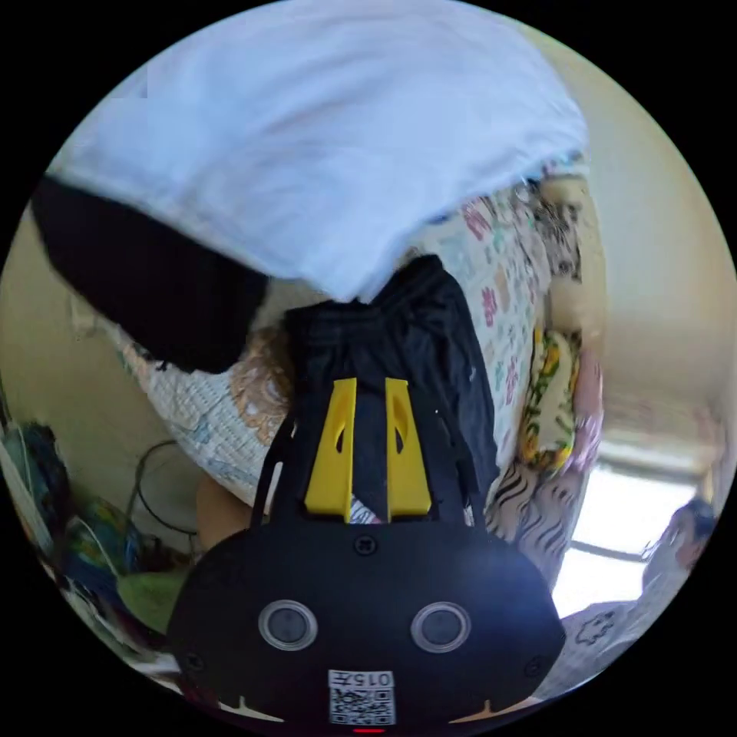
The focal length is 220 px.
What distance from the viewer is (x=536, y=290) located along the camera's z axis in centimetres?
122.6

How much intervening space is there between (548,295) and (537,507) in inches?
67.62

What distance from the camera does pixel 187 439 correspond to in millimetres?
204

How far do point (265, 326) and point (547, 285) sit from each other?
1.841m

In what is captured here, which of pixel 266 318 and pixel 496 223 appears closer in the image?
pixel 266 318

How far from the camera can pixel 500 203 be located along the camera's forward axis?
0.747m

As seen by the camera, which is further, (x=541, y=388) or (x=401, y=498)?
(x=541, y=388)

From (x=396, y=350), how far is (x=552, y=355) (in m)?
1.460

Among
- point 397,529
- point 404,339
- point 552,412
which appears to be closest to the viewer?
point 397,529

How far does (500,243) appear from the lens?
0.714 meters

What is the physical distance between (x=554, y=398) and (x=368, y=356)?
137.9cm

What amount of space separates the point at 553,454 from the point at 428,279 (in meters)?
1.441

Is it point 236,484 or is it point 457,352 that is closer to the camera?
point 236,484

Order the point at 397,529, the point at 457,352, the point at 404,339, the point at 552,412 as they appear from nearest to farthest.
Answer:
1. the point at 397,529
2. the point at 404,339
3. the point at 457,352
4. the point at 552,412

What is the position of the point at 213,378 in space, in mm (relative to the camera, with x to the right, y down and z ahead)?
(-170, 5, 198)

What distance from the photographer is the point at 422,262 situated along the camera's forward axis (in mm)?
342

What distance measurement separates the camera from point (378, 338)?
0.324 m

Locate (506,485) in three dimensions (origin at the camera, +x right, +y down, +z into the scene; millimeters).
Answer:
(849, 694, 1085)

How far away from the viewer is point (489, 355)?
644 millimetres

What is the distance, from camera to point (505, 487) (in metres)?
1.081

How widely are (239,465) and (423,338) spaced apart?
0.350 m

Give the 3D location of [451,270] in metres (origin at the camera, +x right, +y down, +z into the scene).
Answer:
(0.194, -0.250, 0.464)

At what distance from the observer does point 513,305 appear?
32.40 inches
